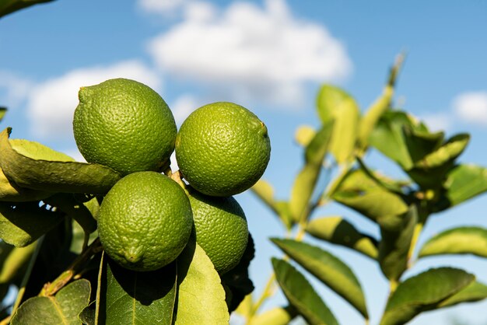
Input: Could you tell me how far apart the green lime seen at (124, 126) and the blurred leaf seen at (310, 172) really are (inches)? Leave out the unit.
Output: 13.5
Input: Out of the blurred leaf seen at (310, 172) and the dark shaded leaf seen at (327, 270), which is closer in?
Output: dark shaded leaf
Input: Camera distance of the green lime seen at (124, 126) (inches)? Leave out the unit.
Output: 18.4
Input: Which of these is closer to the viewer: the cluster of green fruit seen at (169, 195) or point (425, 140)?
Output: cluster of green fruit seen at (169, 195)
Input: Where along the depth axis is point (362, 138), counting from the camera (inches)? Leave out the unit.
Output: 34.2
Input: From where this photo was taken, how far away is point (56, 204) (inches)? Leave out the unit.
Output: 19.2
